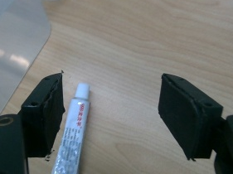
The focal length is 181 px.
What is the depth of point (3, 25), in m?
0.24
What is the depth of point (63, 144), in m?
0.17
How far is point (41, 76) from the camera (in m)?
0.21
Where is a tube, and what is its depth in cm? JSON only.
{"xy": [73, 134], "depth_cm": 17.6}
